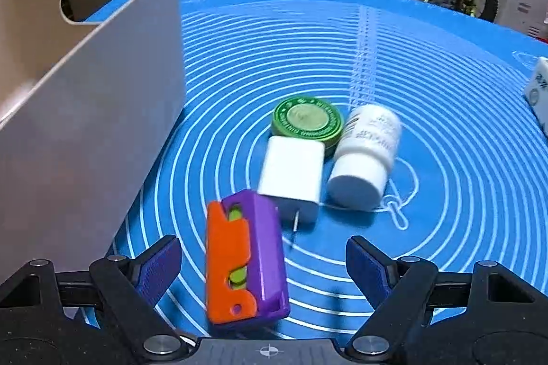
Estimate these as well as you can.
- Based on the image, is the white pill bottle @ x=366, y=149 more than 20 millimeters across? Return a boolean.
- true
- what sideways direction should the white pill bottle move in to be centred in the image horizontally?
- left
